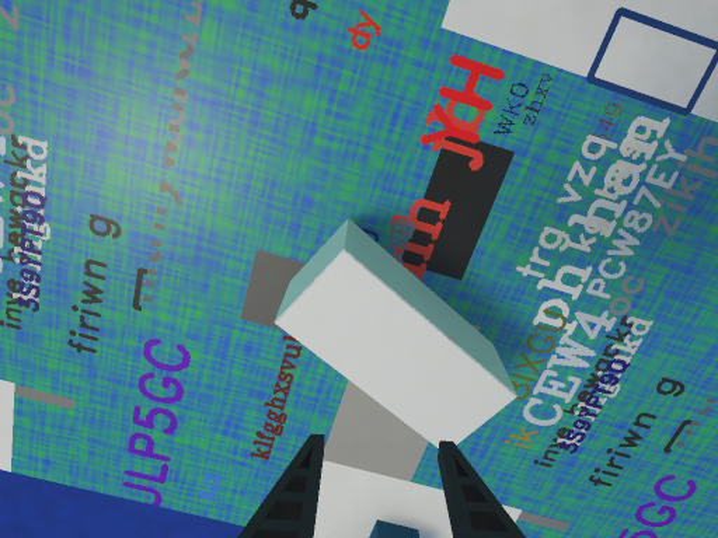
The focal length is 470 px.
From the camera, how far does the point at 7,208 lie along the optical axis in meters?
0.280

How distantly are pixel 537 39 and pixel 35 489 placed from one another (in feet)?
5.525

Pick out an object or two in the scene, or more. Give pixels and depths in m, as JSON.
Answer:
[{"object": "box", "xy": [394, 338], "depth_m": 0.244}]

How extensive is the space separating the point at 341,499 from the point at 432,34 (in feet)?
1.052

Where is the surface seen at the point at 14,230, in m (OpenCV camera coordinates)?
(-0.207, -0.023, 0.285)

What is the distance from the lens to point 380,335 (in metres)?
0.243

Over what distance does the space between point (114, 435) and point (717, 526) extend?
456 mm

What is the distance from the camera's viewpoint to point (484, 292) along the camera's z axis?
0.294 meters

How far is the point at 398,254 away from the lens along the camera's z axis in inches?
11.27

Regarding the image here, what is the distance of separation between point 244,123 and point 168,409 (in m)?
0.204

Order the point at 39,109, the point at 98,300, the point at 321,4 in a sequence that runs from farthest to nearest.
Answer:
1. the point at 98,300
2. the point at 39,109
3. the point at 321,4

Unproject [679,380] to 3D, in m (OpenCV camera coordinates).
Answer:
(0.213, 0.074, 0.315)

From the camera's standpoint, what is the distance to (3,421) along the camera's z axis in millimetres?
338

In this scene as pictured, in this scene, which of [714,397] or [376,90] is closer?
[376,90]

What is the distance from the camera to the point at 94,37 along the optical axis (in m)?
0.246

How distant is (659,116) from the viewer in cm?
25.5

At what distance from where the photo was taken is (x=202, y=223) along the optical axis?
0.281 m

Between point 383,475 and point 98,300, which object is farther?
point 383,475
